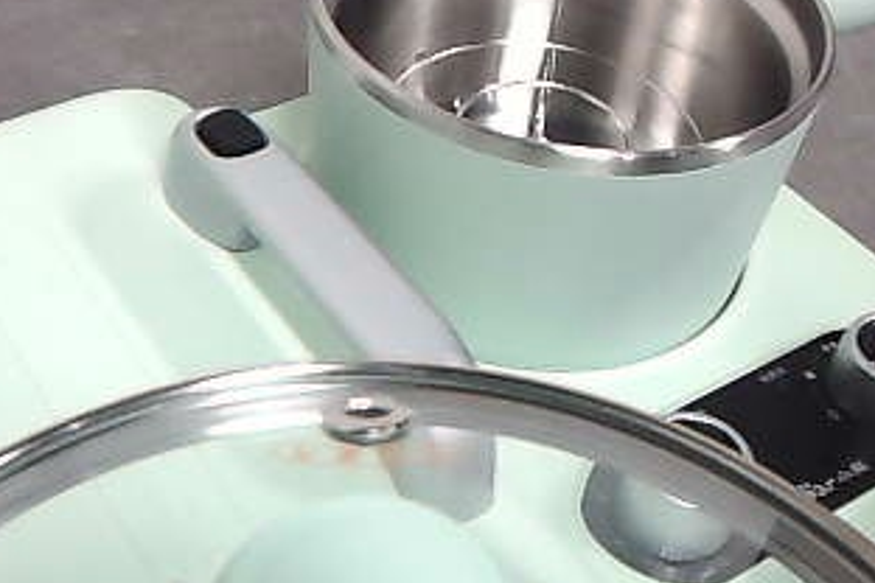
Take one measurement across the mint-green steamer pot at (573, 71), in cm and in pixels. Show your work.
True span: about 13.9 cm
Edges: (310, 71), (785, 168)
Apparent span = sqrt((785 - 310)^2 + (168 - 71)^2) = 485 px
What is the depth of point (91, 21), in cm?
60.1
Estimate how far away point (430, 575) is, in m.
0.113
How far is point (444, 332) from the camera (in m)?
0.306
